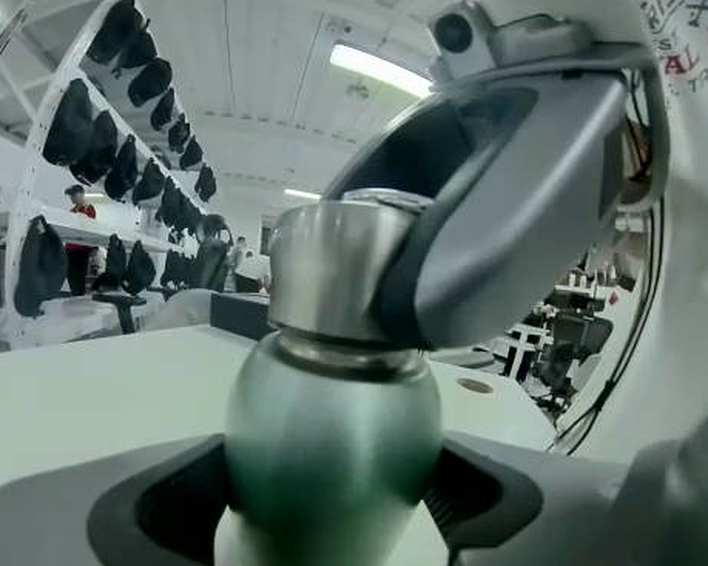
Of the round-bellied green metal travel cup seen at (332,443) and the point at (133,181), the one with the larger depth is the point at (133,181).
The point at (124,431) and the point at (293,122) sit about 361 cm from each other.
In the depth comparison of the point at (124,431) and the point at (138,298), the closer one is the point at (124,431).
